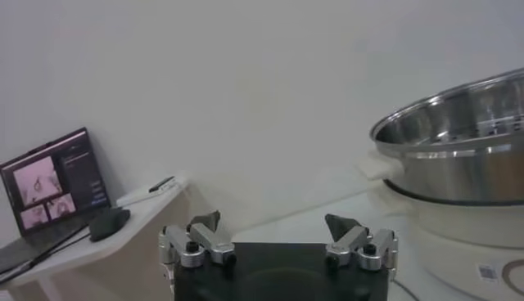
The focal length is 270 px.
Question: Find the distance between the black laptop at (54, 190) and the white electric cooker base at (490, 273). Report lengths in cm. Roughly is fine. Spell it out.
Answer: One hundred five centimetres

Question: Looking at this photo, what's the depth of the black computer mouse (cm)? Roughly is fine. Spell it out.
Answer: Fifty-three centimetres

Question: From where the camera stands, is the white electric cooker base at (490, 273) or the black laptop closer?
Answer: The white electric cooker base

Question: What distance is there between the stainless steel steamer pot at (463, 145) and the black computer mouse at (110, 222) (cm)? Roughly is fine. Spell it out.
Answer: Fifty-nine centimetres

